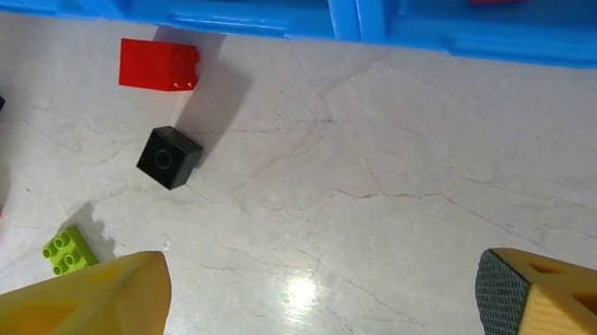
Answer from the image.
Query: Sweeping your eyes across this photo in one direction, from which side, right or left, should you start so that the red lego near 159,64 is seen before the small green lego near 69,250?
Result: right
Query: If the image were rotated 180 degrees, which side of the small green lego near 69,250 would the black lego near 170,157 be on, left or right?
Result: left
